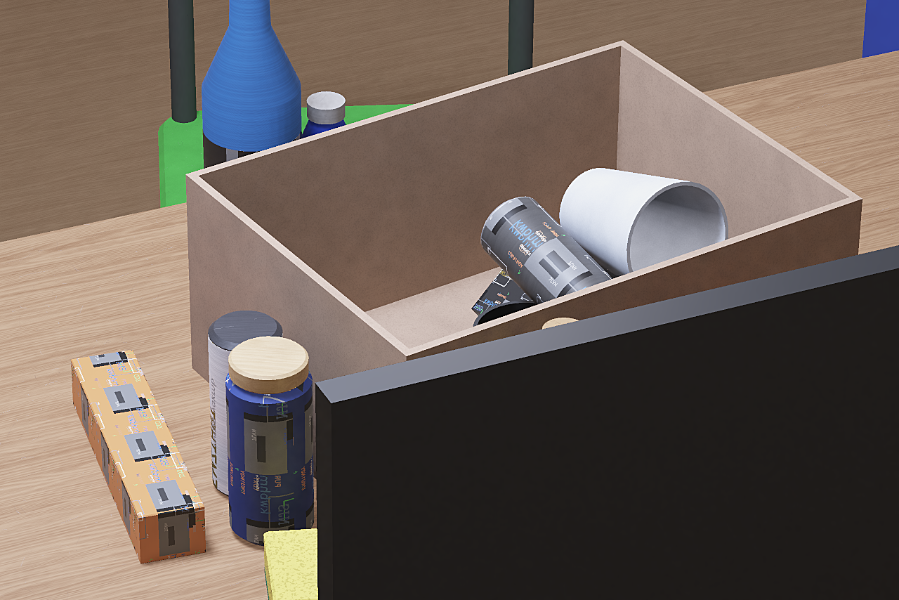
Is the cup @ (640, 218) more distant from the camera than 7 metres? No
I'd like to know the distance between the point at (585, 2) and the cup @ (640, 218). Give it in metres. 2.7 metres
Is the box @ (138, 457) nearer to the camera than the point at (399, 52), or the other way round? The box @ (138, 457)
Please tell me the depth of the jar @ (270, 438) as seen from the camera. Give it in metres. 2.6 metres
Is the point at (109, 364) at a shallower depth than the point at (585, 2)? Yes
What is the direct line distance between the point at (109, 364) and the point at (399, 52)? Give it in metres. 2.6 metres
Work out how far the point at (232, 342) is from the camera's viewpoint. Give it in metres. 2.6 metres
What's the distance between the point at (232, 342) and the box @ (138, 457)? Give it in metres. 0.1 metres
